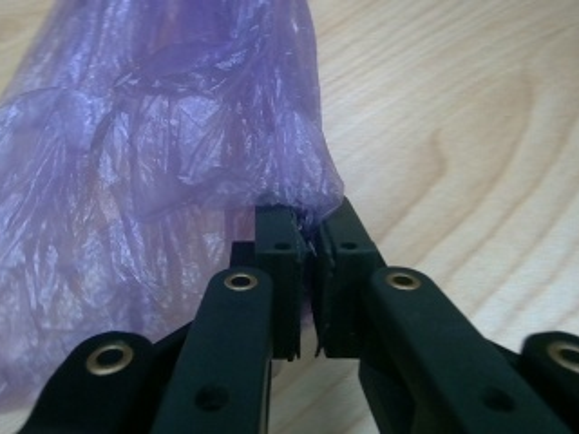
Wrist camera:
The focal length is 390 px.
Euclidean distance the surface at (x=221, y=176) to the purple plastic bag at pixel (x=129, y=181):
25 mm.
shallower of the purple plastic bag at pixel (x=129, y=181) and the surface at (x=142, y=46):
The purple plastic bag at pixel (x=129, y=181).
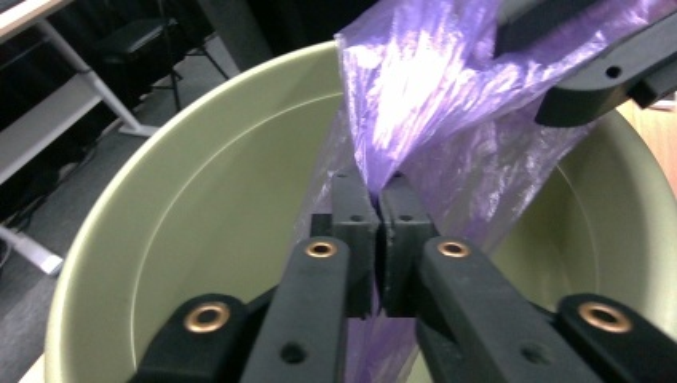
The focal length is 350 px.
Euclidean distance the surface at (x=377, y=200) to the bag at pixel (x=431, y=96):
33 mm.
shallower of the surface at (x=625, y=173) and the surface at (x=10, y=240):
The surface at (x=625, y=173).
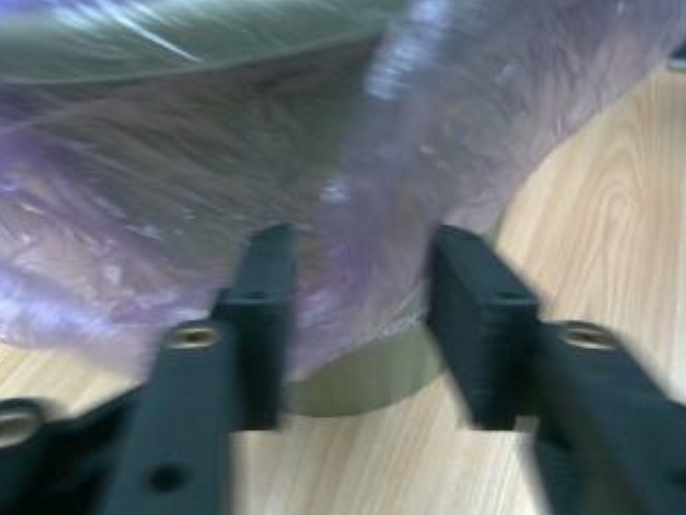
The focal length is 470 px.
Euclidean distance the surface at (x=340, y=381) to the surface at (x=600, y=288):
160 mm.
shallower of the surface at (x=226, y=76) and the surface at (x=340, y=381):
The surface at (x=226, y=76).
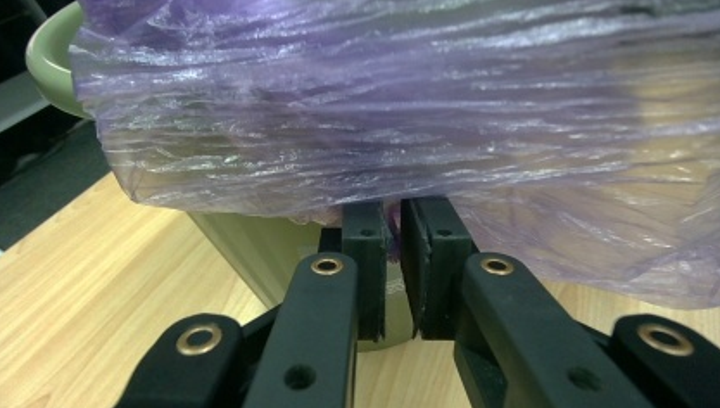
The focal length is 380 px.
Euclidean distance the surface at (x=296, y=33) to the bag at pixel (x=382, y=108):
27 mm.
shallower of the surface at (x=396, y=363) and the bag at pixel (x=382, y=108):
The bag at pixel (x=382, y=108).
